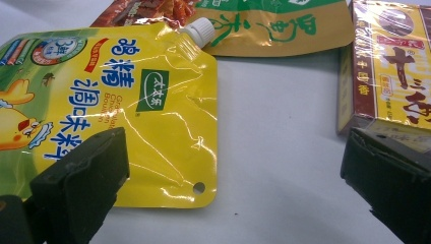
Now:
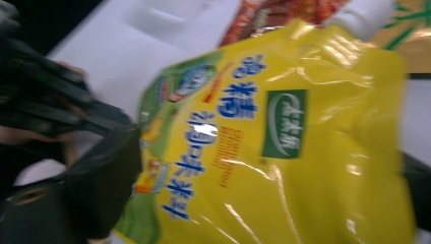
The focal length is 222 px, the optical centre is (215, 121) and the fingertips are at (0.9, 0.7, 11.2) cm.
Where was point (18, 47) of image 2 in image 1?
out of view
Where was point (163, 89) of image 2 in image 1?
[23, 51]
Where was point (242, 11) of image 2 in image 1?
[119, 2]
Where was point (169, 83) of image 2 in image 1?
[32, 47]
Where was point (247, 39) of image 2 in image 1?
[122, 26]
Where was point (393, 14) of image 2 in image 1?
[219, 22]
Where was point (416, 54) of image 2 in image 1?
[230, 45]
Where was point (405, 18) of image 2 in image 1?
[225, 25]
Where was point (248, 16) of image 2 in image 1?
[123, 6]
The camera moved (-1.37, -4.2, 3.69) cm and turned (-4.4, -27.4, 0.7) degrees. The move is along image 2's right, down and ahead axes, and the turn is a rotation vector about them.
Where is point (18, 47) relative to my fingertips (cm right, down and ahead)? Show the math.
Same point in image 1: out of view, so can't triangulate
Estimated depth ~ 18.3 cm
Right of the camera ~ -16.4 cm
Down from the camera ~ -6.2 cm
Offset = (right, down, depth) - fingertips = (-16.4, -6.2, 18.3) - (0.9, 0.7, 11.2) = (-17.3, -6.9, 7.1) cm
Would the fingertips close on that exact spot? no
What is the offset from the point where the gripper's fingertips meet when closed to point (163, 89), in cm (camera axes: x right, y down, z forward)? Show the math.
Same point in image 1: (23, 51)
Lens distortion: small
With the camera's turn undone = (23, 51) rotated by (4.4, 27.4, -0.7) degrees = (159, 51)
Shift in y = 51 - 89 = -38 px
Pixels from centre = 51 - 121 = -70 px
Depth = (focal length * move down - pixels from centre * move ahead) / shift = (222 * (-4.2) - (-70) * 3.69) / (-38) = (-932.4 - (-258.3)) / (-38) = -674.1 / (-38) = 17.7 cm
Right of the camera = (x - centre x) * depth / focal length = (163 - 215) * 17.7 / 222 = -4.1 cm
Down from the camera = (y - centre y) * depth / focal length = (89 - 121) * 17.7 / 222 = -2.6 cm
Offset = (right, down, depth) - fingertips = (-4.1, -2.6, 17.7) - (0.9, 0.7, 11.2) = (-5.0, -3.3, 6.5) cm
Would the fingertips close on that exact spot? no
